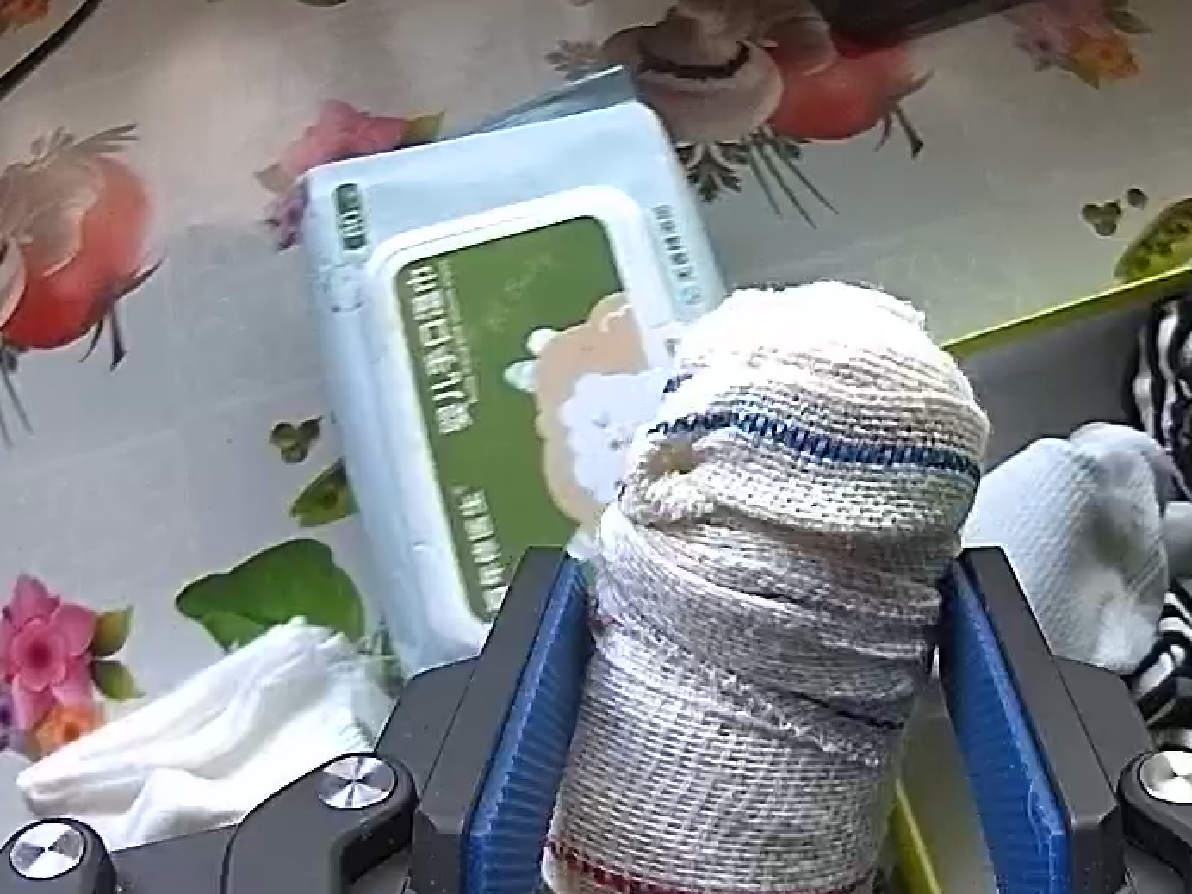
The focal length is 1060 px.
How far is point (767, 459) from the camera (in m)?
0.109
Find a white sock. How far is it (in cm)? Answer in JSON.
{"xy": [1086, 514], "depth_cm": 22.5}
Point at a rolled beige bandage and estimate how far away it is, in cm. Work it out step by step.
Pixel: (777, 533)
Edges: (592, 581), (927, 667)
Apparent span = √((927 − 592)² + (667 − 581)²) = 346 px
True span ≈ 3.8 cm
Depth = focal length × true span / apparent span = 1060 × 3.8 / 346 = 11.6 cm
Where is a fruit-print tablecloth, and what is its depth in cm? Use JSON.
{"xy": [49, 259], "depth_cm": 27.5}
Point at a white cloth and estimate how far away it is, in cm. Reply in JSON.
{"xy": [207, 738], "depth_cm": 20.2}
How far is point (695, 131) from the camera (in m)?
0.317
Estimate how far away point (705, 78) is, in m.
0.326
